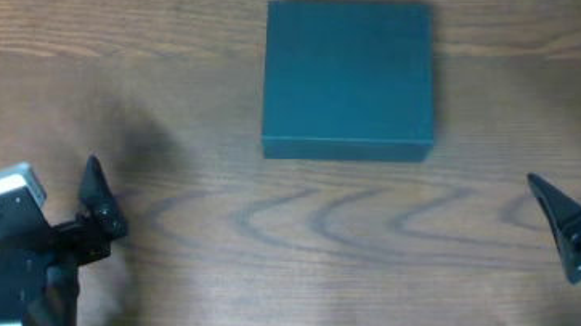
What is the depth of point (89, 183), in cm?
69.5
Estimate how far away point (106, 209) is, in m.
0.691
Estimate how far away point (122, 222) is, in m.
0.714
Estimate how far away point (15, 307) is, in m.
0.547
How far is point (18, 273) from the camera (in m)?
0.565
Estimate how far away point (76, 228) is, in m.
0.666
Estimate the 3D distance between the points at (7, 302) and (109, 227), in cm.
16.6
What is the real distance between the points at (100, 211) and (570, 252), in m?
0.423
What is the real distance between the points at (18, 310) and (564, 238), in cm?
39.4
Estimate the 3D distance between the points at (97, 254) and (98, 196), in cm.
6.2
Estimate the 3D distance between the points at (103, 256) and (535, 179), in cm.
41.1
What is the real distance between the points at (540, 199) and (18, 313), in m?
0.395
